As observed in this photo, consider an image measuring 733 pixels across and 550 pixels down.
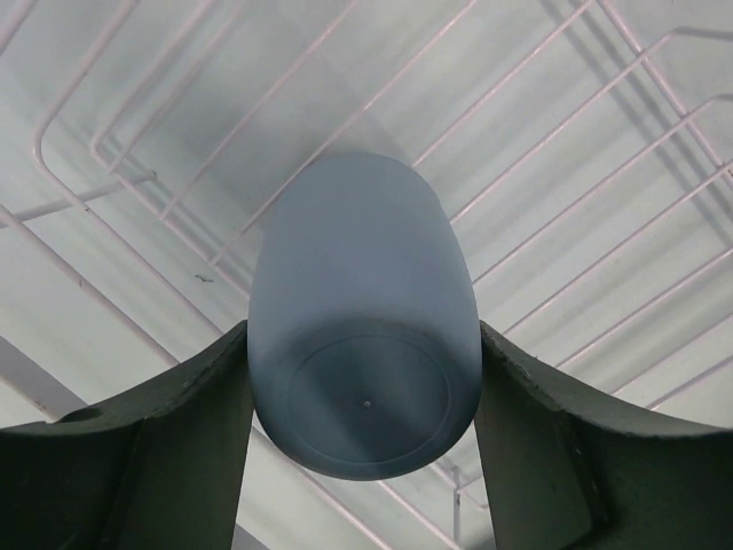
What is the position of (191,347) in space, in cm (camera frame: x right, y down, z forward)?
(-9.7, 3.8, 24.3)

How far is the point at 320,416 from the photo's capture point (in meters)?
0.102

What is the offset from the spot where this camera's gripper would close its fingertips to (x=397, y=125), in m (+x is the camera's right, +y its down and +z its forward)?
(0.014, -0.087, 0.052)

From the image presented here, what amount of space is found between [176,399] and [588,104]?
19.7 cm

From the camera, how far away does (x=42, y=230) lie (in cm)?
22.5

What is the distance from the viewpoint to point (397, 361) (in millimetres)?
96

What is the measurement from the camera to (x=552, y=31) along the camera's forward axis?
185 millimetres

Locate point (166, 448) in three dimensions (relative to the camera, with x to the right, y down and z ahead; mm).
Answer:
(-35, 29, 77)

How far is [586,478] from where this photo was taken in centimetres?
6.3

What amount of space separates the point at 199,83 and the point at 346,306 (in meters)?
0.157

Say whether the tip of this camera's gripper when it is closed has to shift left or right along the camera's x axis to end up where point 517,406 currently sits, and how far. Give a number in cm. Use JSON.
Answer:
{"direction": "right", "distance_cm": 3.2}

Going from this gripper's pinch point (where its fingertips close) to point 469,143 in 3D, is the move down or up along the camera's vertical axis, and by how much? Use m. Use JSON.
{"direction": "up", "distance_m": 0.079}

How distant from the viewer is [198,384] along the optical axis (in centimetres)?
9.3

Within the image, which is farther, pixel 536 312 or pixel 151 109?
pixel 536 312

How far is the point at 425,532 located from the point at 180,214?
0.775 ft

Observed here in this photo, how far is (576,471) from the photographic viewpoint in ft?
0.215

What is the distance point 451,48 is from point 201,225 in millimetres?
142

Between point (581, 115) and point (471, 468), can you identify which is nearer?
point (581, 115)

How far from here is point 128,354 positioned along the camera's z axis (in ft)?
0.807

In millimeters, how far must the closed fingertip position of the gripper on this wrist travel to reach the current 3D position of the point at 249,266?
100

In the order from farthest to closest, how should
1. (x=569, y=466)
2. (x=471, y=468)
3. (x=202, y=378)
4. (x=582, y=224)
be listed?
1. (x=471, y=468)
2. (x=582, y=224)
3. (x=202, y=378)
4. (x=569, y=466)

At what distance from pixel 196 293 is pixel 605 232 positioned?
206mm

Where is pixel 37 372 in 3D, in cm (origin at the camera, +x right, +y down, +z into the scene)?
(-9.5, 2.7, 12.7)

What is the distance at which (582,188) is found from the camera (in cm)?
20.7

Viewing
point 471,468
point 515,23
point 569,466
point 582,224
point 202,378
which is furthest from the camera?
point 471,468

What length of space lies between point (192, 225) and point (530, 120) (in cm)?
16.7

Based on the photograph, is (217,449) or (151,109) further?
(151,109)
